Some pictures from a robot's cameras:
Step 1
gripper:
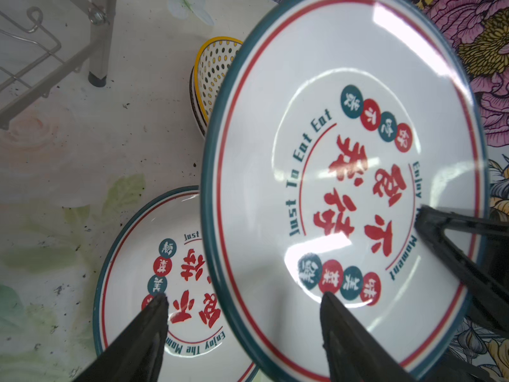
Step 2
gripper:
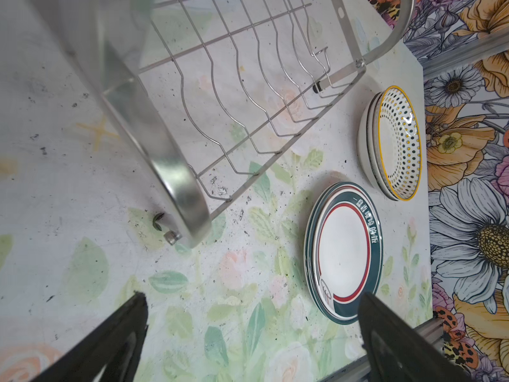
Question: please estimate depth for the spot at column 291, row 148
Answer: 31.3 cm

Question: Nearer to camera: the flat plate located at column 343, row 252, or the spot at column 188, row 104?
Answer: The spot at column 188, row 104

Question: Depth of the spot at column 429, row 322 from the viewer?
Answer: 58.4 cm

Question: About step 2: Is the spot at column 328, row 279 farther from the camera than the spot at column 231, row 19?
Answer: Yes

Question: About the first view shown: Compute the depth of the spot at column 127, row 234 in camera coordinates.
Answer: 19.6 cm

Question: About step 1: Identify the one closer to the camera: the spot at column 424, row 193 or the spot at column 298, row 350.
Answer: The spot at column 298, row 350

